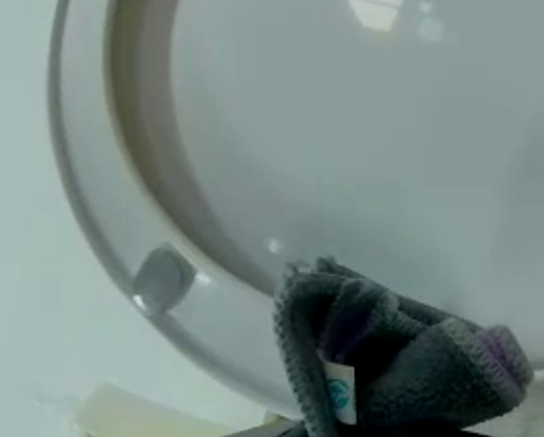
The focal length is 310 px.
### What distance separates the spot at pixel x=497, y=238 from the camera?
4.0 in

### How far away does the spot at pixel x=359, y=135 sit from the point where this was shot?
4.6 in

### I'm wondering how far the spot at pixel x=497, y=238 is from the spot at pixel x=404, y=365.
2.7 in

### Check which of the spot at pixel x=404, y=365 and the spot at pixel x=338, y=31 is farther from the camera.
the spot at pixel x=338, y=31

